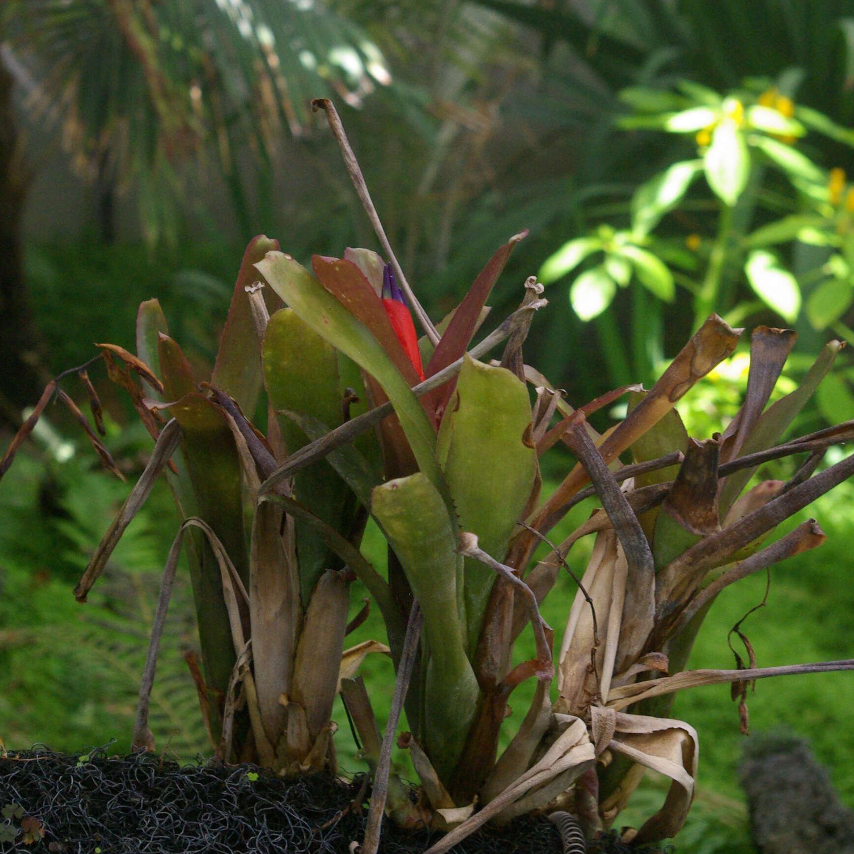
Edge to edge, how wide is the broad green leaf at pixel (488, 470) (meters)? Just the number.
0.045

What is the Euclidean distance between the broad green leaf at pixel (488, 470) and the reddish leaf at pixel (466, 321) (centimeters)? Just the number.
8.4

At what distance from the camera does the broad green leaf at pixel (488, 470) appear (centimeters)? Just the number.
81.4

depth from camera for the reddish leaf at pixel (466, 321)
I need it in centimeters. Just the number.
85.9

